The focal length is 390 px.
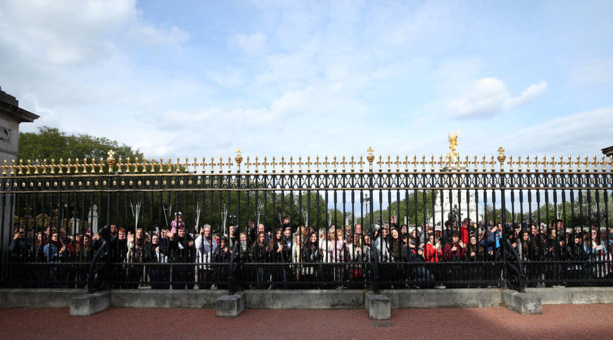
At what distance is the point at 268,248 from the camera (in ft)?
26.2

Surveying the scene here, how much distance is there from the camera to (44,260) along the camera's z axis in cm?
809

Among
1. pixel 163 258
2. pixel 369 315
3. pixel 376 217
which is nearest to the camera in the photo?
pixel 369 315

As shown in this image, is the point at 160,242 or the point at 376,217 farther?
the point at 376,217

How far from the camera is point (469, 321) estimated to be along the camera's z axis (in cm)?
634

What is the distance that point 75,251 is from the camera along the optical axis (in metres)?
7.82

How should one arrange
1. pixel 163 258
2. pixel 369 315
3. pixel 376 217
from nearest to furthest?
pixel 369 315
pixel 163 258
pixel 376 217

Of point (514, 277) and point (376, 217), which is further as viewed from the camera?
point (376, 217)

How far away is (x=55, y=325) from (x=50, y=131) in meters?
30.3

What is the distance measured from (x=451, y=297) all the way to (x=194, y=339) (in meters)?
4.58

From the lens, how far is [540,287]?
7625 mm

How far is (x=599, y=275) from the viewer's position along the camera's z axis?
7.71 m

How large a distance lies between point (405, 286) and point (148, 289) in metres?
5.05

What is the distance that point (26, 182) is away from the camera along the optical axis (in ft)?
26.5

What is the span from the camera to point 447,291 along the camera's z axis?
7152 mm

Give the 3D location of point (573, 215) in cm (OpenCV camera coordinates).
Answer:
(486, 83, 703)

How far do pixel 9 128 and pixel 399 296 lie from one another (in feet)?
29.8

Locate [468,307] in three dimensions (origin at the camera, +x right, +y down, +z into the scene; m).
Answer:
(3.01, 2.55, 7.18)

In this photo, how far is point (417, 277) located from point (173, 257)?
4.96 m

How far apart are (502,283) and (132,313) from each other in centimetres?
698

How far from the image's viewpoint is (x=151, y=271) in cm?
758

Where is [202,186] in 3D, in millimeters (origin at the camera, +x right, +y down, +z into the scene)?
(-2077, 335, 7676)
